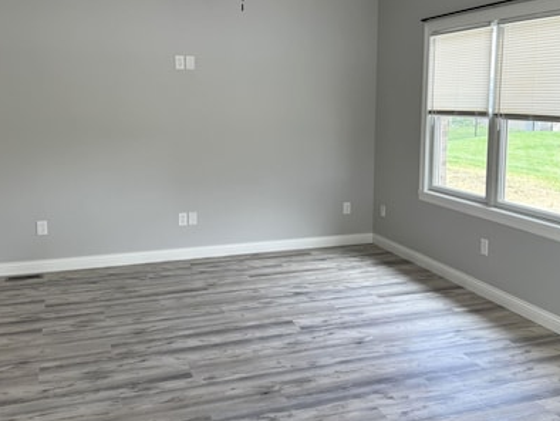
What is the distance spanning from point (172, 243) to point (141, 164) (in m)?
0.82

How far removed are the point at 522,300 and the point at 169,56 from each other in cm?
364

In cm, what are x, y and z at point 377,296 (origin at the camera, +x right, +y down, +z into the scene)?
(78, 68, 464)

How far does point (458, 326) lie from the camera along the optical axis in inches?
158

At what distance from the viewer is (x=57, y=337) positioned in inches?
153

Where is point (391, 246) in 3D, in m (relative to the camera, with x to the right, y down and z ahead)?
(1.15, 0.37, 5.93)

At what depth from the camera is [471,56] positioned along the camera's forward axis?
178 inches

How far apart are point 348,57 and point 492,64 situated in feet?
6.17

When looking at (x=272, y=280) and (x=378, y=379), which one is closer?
(x=378, y=379)

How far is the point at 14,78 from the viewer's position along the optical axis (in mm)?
4955

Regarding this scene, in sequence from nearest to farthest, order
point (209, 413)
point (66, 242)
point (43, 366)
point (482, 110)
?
point (209, 413), point (43, 366), point (482, 110), point (66, 242)

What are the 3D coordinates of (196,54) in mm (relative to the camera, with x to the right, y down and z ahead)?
(-778, -1463, 5394)

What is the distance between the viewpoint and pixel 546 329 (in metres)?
3.92

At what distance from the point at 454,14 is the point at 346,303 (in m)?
2.48

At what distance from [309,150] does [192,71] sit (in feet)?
4.61

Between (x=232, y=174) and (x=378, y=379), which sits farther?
(x=232, y=174)

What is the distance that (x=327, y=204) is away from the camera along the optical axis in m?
6.08

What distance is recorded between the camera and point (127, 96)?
207 inches

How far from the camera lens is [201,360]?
139 inches

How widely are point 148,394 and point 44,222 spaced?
2664mm

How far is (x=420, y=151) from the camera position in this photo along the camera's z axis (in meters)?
5.31

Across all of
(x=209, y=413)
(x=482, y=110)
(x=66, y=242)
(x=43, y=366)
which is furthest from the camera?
(x=66, y=242)
